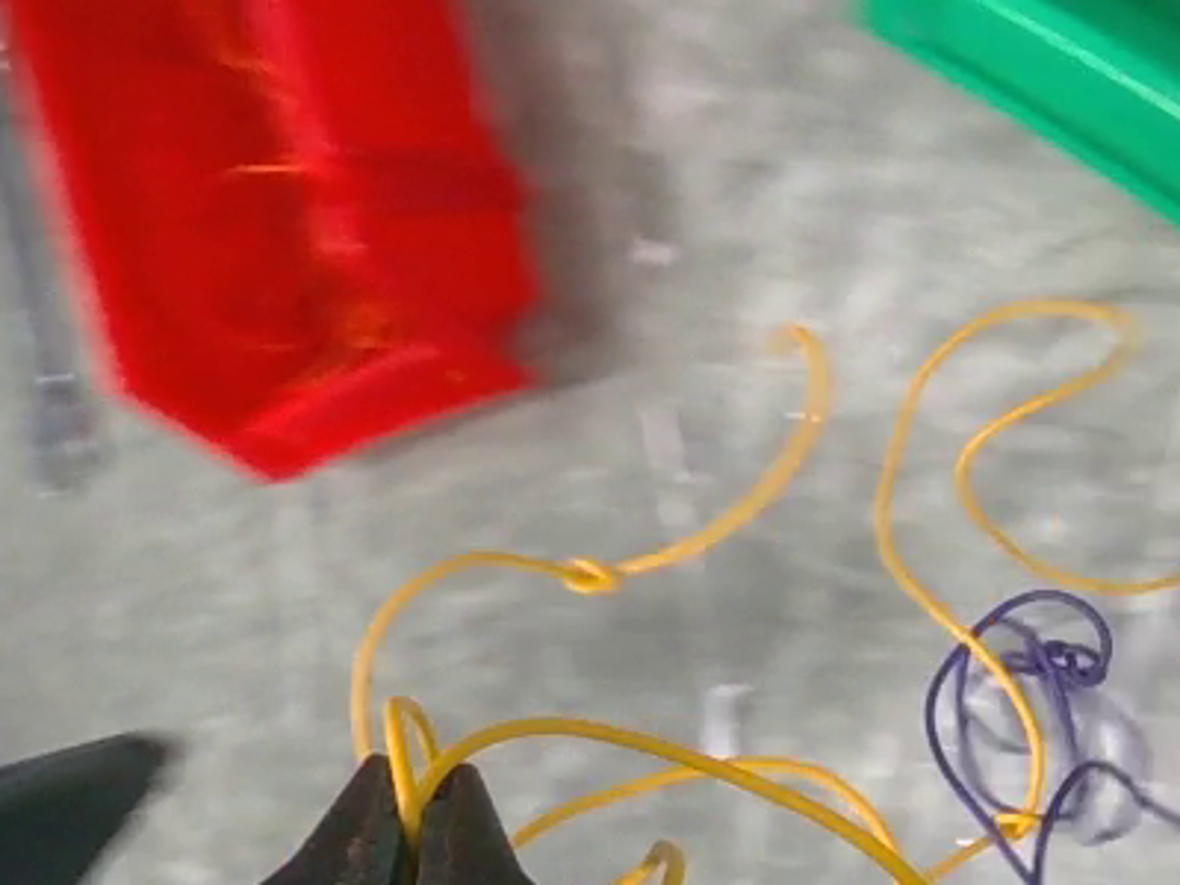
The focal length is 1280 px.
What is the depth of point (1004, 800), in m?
0.314
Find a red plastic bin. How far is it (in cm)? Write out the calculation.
Pixel: (222, 137)
Endpoints: (68, 227), (470, 81)
Span in pixels = sqrt((470 - 68)^2 + (227 - 81)^2) = 428 px
Real span ≈ 13.2 cm
Distance = focal length * real span / span in pixels = 1280 * 13.2 / 428 = 39.5 cm
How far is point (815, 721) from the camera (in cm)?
34.6
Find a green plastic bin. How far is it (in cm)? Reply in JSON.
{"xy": [1146, 28], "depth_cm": 22.3}
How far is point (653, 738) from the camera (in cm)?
38.3
